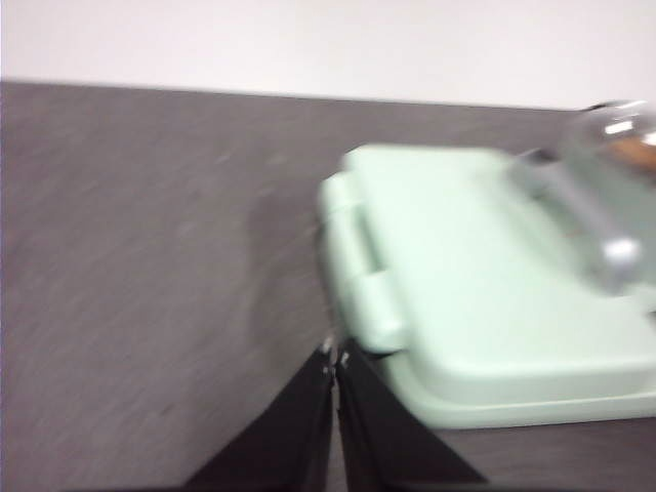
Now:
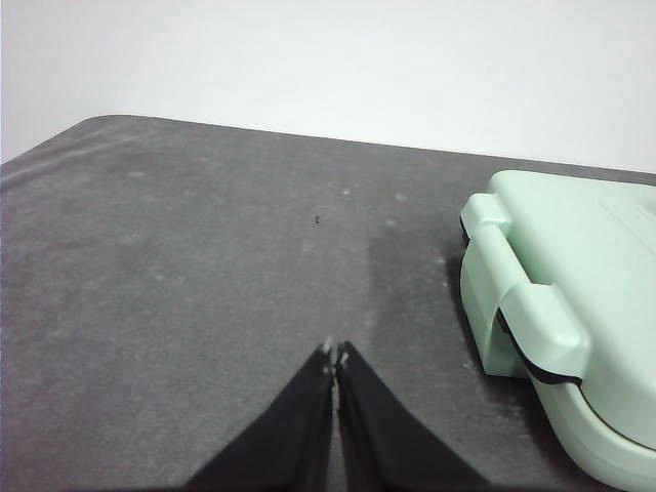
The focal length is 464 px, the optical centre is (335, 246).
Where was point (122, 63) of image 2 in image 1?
out of view
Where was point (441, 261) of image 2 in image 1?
[313, 230]
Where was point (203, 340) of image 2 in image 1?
[91, 344]
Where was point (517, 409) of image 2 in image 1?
hidden
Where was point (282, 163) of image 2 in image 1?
[154, 128]
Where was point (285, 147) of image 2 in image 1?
[156, 106]
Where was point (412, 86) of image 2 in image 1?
[282, 35]
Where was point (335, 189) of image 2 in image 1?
[210, 156]
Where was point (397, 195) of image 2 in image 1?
[273, 158]
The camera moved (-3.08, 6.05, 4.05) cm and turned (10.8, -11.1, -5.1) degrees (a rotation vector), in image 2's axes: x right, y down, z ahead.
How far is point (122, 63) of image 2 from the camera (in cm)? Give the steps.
In image 1: out of view, so can't triangulate
Depth by eye ≈ 65.7 cm
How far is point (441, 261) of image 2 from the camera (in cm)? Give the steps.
In image 1: (313, 230)
Lens distortion: small
Without the rotation = (313, 230) rotated by (-10.8, 11.1, 5.1) degrees = (401, 321)
Shift in y = 321 − 261 = 60 px
Pixels from centre = 321 − 246 = 75 px
Depth = (focal length × move down − pixels from centre × move ahead) / shift = (464 × 6.05 − 75 × 4.05) / 60 = (2807.2 − 303.75) / 60 = 2503.45 / 60 = 41.7 cm
